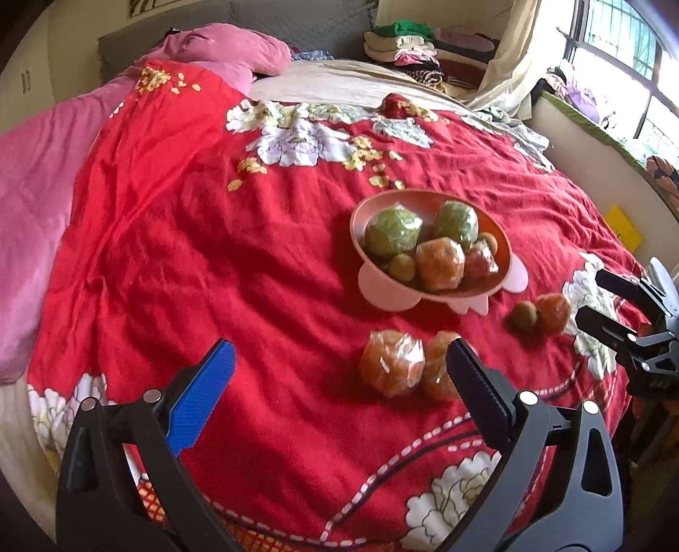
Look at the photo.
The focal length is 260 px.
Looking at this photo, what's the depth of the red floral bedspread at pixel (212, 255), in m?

0.200 m

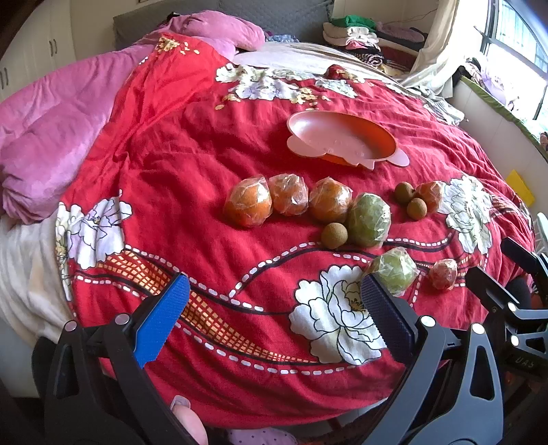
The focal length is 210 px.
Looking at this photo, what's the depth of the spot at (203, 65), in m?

0.379 m

